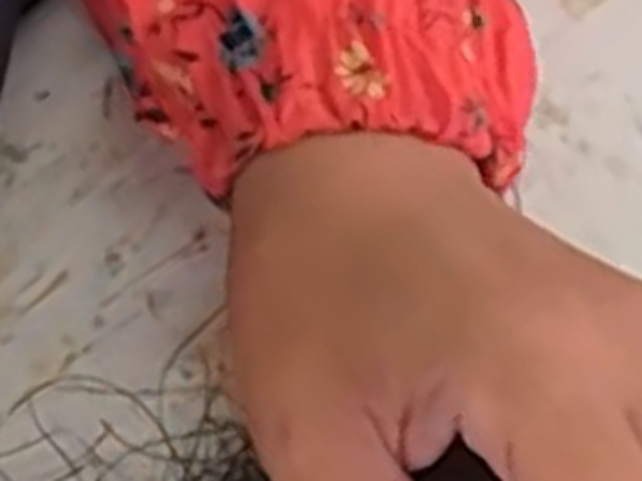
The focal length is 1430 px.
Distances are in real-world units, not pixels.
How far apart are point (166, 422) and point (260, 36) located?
0.328ft

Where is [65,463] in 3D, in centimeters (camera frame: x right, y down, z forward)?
(-6.1, 5.4, 33.8)

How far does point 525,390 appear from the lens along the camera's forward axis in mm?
230

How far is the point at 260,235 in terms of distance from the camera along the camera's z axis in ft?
0.915

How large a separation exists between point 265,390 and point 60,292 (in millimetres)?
105

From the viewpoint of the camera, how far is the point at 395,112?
288 mm

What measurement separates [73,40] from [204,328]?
86mm

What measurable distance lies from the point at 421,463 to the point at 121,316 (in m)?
0.115

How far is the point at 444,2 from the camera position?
308 millimetres

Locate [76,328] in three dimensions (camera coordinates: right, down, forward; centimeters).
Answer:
(-6.0, 2.2, 34.9)

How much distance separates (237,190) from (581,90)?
12.8cm

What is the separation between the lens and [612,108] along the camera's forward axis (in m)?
0.386

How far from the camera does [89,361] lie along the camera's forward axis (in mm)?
346

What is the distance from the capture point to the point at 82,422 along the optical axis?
34.1 centimetres

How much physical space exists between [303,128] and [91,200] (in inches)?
3.69

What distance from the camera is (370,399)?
25.7 cm

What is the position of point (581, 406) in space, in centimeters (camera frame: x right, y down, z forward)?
(4.1, 2.6, 23.0)

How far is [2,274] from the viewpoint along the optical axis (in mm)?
355
